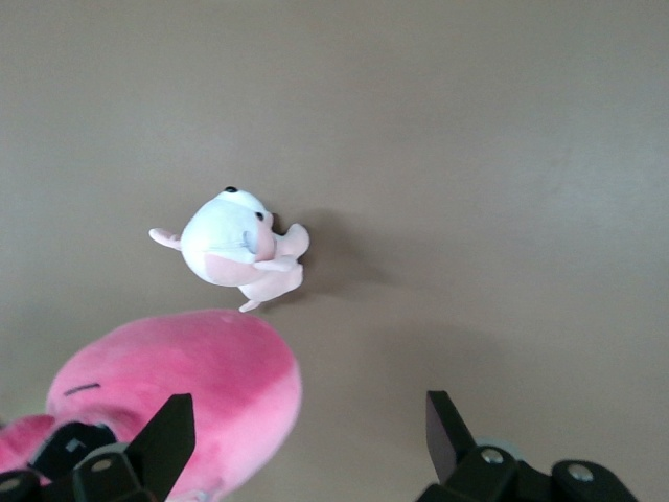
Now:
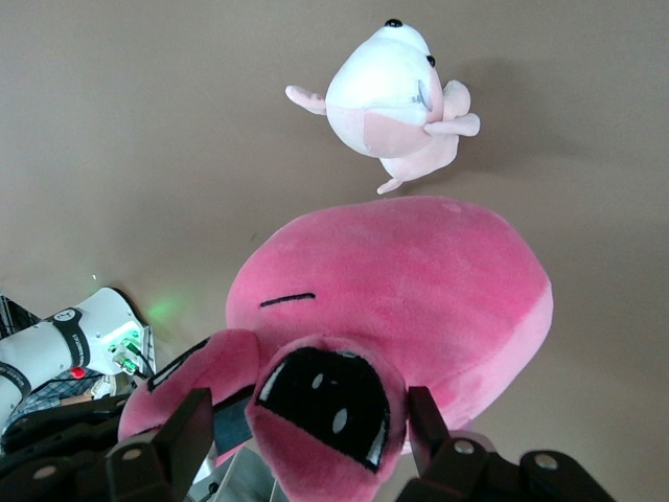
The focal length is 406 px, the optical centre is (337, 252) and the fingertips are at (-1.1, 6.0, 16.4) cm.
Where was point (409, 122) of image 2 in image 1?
[240, 261]
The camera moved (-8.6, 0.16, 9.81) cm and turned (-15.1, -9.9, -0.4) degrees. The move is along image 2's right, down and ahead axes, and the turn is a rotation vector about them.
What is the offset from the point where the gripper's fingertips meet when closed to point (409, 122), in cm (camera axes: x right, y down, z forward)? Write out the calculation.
Match in image 1: (240, 261)
Lens distortion: small
Corrected for the turn = (240, 261) rotated by (15.1, 9.9, 0.4) degrees = (311, 153)
Parallax in x = 311 - 409 = -98 px
Pixels from centre = 311 - 337 = -26 px
Depth = (focal length × move right - pixels from centre × move ahead) / parallax = (406 × (-8.6) - (-26) × 9.81) / (-98) = (-3491.6 - (-255.06)) / (-98) = -3236.54 / (-98) = 33.0 cm
Right of the camera = (x - centre x) × depth / focal length = (409 - 337) × 33.0 / 406 = 5.9 cm
Down from the camera = (y - centre y) × depth / focal length = (122 - 252) × 33.0 / 406 = -10.6 cm
Offset = (right, down, depth) - fingertips = (5.9, -10.6, 33.0) - (-1.1, 6.0, 16.4) = (7.0, -16.6, 16.6) cm
Between the fingers? no
